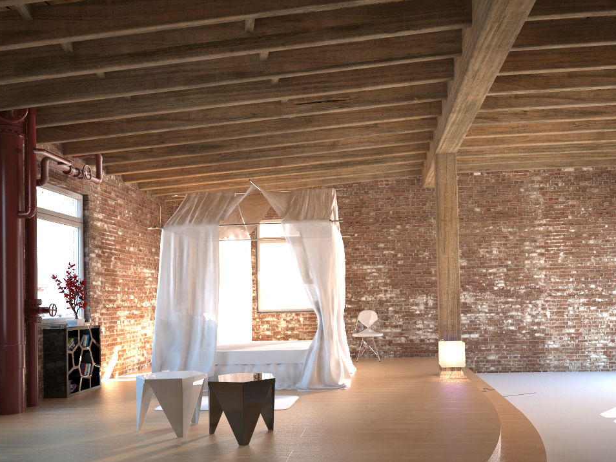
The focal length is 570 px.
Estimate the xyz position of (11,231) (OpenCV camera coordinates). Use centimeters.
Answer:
(-310, 2, 613)

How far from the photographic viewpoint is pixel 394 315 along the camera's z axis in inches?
411

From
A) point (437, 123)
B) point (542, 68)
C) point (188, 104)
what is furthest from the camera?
point (437, 123)

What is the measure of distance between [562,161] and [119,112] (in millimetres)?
7275

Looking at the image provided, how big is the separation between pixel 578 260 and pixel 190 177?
7.08m

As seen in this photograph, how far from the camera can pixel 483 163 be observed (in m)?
9.93

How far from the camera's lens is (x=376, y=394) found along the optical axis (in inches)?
252

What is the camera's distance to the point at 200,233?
7420mm

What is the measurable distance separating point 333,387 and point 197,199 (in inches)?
129

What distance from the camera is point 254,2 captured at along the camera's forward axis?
449 centimetres

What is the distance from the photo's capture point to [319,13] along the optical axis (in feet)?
16.5

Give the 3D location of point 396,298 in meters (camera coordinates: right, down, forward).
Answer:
(1.66, 1.26, 10.48)

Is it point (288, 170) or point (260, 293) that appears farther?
point (260, 293)

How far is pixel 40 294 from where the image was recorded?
7.15 metres

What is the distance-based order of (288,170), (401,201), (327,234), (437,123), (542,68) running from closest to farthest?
(542,68) < (327,234) < (437,123) < (288,170) < (401,201)

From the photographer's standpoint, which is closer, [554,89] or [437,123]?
[554,89]

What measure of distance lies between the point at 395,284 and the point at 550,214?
3.08 metres

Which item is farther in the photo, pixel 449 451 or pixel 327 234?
pixel 327 234

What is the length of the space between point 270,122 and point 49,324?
3.80m

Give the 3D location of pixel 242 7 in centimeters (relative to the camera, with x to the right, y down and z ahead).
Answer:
(-50, -167, 450)

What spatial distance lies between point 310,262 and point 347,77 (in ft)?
7.62

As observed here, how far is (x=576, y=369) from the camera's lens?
9920 millimetres

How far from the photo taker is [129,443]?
176 inches
